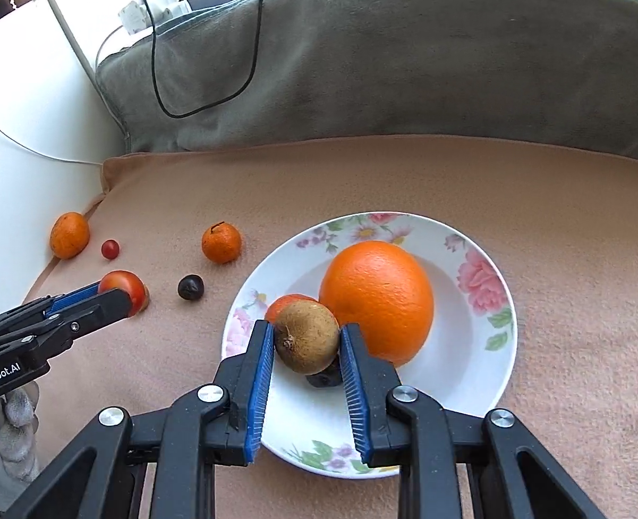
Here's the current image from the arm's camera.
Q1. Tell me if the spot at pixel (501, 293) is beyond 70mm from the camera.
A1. yes

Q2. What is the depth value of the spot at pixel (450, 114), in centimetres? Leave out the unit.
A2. 27.7

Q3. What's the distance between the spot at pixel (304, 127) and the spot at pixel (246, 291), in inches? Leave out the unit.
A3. 7.9

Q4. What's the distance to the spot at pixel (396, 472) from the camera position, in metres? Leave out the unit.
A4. 0.126

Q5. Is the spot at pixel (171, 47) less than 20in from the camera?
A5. yes

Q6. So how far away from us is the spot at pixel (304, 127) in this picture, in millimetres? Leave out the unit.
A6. 334

